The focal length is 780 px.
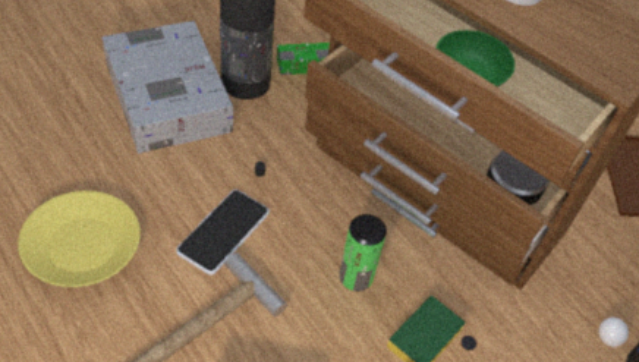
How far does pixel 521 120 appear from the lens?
0.865 meters

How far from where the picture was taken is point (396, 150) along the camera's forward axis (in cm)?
108.4

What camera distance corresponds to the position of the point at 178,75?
4.298 ft

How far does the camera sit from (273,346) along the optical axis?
1096mm

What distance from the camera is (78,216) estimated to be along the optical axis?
119.4cm

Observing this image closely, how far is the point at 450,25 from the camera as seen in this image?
103.7 centimetres

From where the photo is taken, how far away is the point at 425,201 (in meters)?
1.124
